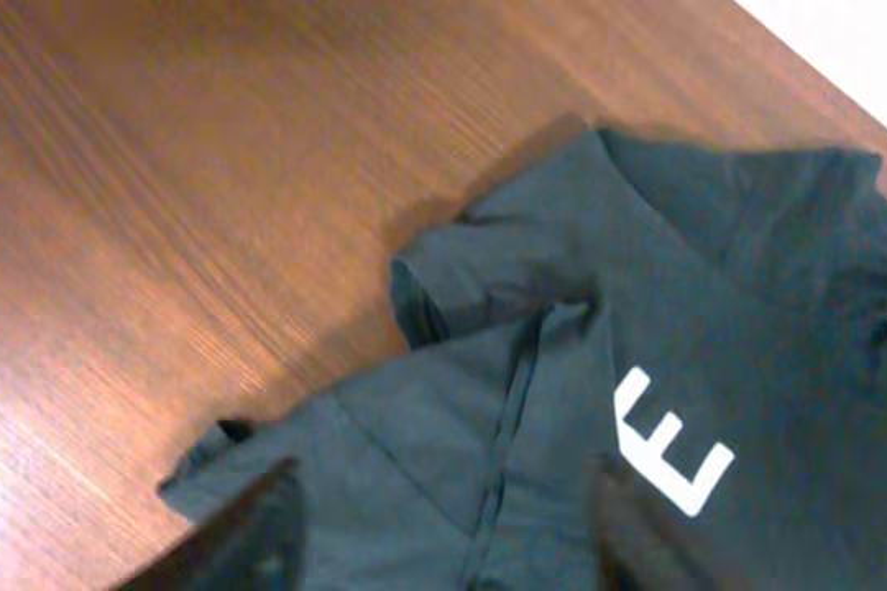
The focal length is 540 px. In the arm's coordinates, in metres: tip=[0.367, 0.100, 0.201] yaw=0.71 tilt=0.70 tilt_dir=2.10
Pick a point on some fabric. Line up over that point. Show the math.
Fabric: at (664, 384)
Spot straight below the gripper: (391, 440)
Gap right in the picture ~ 0.165 m
Gap up in the picture ~ 0.034 m
Picture right, in the arm's axes = (cos(yaw), sin(yaw)) = (cos(0.71), sin(0.71)) = (0.758, 0.652)
Picture up, in the arm's axes = (-sin(yaw), cos(yaw)) = (-0.652, 0.758)
Move = gap right * picture right + gap up * picture up = 0.165 * (0.758, 0.652) + 0.034 * (-0.652, 0.758) = (0.103, 0.133) m
Goal = tip + move = (0.367, 0.100) + (0.103, 0.133) = (0.470, 0.233) m
Length of the move = sqrt(0.103**2 + 0.133**2) = 0.168 m
Lined up before moving (within 0.02 m)? 0.168 >= 0.02, so no
